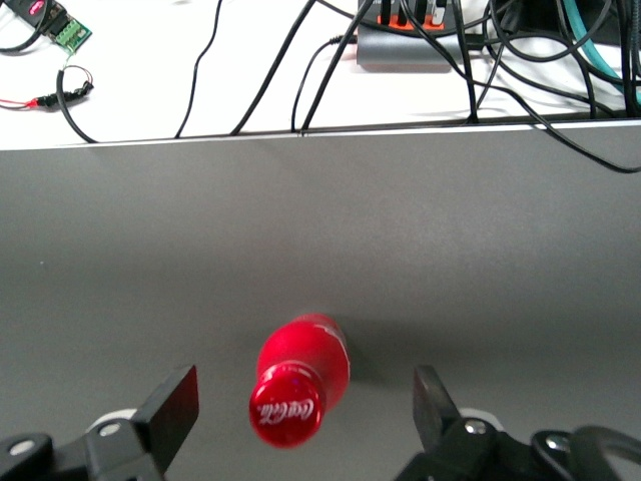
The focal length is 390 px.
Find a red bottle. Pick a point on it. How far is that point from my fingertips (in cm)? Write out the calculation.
Where the fingertips would meet: pixel (300, 373), depth ≈ 15.5 cm
Red bottle: pixel (303, 361), depth ≈ 19.4 cm
Ahead = object depth − fingertip depth = 19.4 − 15.5 = 3.9 cm
Right of the fingertips ≈ -0.1 cm
Down from the fingertips ≈ 0.7 cm
Total distance = √(ahead² + right² + down²) = √(3.9² + (-0.1)² + 0.7²) = 4.0 cm
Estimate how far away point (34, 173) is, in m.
0.351
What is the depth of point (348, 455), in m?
0.312
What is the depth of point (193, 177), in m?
0.348
